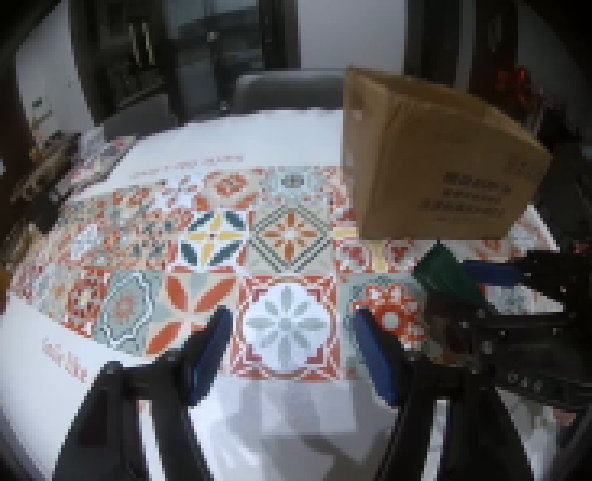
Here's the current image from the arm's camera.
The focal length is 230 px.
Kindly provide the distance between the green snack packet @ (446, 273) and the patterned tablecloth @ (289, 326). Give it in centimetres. 13.2
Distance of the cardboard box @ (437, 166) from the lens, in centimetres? 15.1
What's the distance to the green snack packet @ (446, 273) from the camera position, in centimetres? 13.7
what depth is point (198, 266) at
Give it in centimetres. 22.7
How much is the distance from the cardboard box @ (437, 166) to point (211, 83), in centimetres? 151.6
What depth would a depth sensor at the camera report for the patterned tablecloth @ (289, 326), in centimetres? 18.4
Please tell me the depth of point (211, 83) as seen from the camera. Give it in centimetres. 109.1
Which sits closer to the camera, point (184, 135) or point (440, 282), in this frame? point (440, 282)
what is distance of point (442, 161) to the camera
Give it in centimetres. 14.6
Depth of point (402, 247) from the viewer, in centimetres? 22.6
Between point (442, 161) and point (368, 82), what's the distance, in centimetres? 8.9
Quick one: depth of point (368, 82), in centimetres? 14.1
